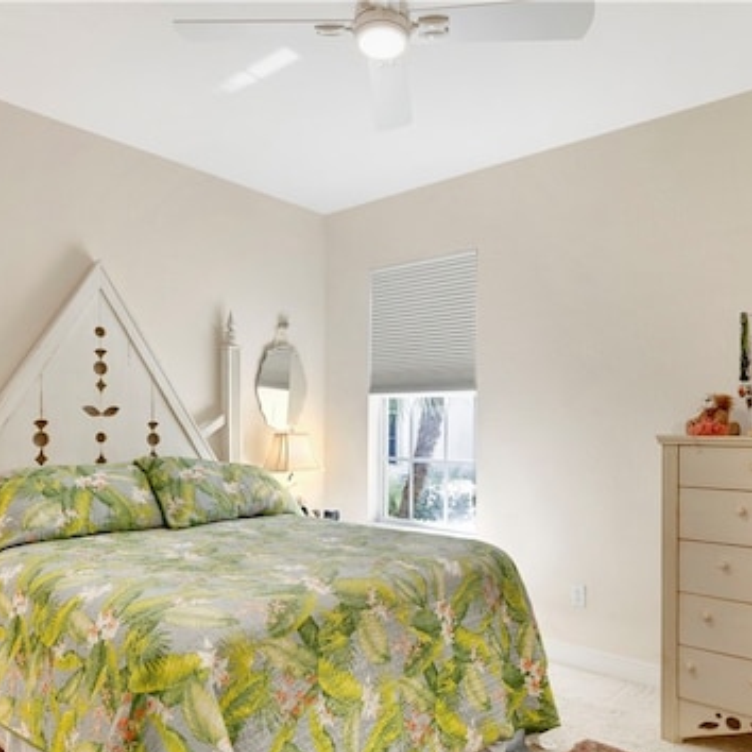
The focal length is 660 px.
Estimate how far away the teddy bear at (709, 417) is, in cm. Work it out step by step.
Opposite edges: (685, 427), (739, 427)
Actual size ~ 22.4 cm
Apparent size = 739 - 685 = 54 px
Depth = focal length * actual size / apparent size = 660 * 22.4 / 54 = 273.8 cm
